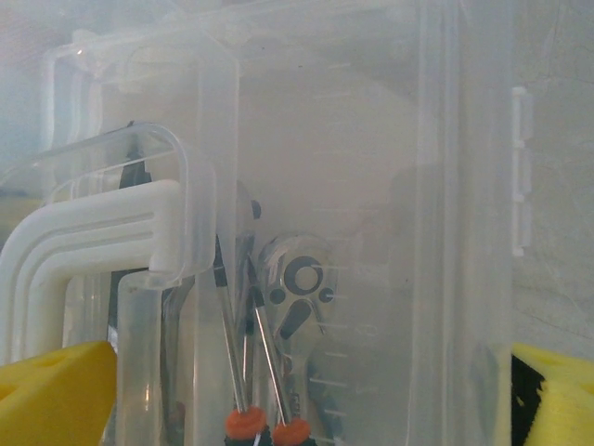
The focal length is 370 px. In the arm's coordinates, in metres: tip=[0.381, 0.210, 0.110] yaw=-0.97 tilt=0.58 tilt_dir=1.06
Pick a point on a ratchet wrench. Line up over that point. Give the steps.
Ratchet wrench: at (302, 279)
Spot straight below the gripper: (345, 308)
Gap right in the picture ≈ -0.019 m
Gap up in the picture ≈ 0.014 m
Picture right, in the arm's axes = (cos(yaw), sin(yaw)) = (cos(-0.97), sin(-0.97)) = (0.565, -0.825)
Picture up, in the arm's axes = (-sin(yaw), cos(yaw)) = (0.825, 0.565)
Move = gap right × picture right + gap up × picture up = -0.019 × (0.565, -0.825) + 0.014 × (0.825, 0.565) = (0.001, 0.024) m
Goal = tip + move = (0.381, 0.210) + (0.001, 0.024) = (0.382, 0.234) m
Length of the move = √(0.001² + 0.024²) = 0.024 m
Lined up already (within 0.02 m)? 0.024 ≥ 0.02, so no
